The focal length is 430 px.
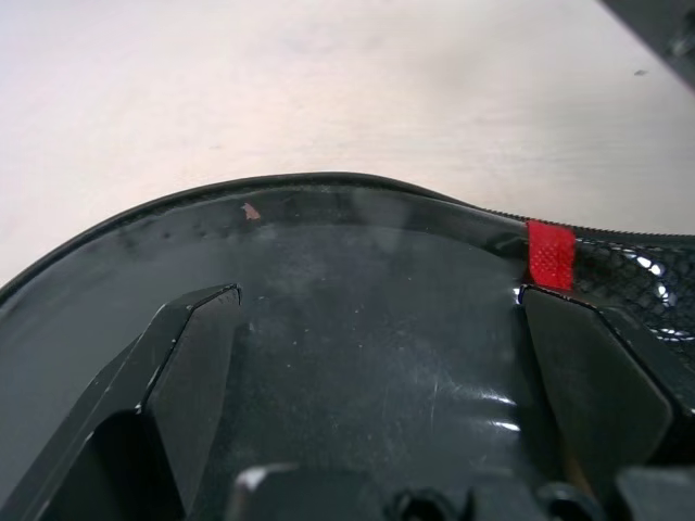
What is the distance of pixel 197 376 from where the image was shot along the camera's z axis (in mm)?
76

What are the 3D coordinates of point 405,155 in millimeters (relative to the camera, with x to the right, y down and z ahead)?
(20, -39, 155)

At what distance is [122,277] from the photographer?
0.120 m

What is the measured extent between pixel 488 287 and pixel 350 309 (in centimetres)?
3.5

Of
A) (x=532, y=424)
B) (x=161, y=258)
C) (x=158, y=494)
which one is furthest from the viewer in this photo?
(x=161, y=258)

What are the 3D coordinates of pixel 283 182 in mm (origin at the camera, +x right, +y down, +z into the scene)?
(-19, -24, 126)

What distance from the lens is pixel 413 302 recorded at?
0.357 feet

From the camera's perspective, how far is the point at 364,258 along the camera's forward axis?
0.116m

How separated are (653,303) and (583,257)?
0.018 m

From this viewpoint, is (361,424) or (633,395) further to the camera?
(361,424)

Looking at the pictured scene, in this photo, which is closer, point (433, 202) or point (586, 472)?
point (586, 472)

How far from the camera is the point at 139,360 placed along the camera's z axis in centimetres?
6.5

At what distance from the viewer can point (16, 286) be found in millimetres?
118

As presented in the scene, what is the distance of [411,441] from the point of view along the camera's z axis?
9.1 centimetres

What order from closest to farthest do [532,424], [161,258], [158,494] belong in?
[158,494]
[532,424]
[161,258]

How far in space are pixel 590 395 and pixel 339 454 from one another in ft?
0.167

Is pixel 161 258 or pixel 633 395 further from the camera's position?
pixel 161 258

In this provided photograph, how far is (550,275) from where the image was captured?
0.100 meters

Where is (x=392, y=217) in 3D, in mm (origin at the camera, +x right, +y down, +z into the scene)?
(12, -13, 117)

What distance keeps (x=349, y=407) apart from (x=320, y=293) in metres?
0.032

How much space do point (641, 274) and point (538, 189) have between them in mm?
49

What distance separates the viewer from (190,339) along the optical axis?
7.2 centimetres

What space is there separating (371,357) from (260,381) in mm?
27
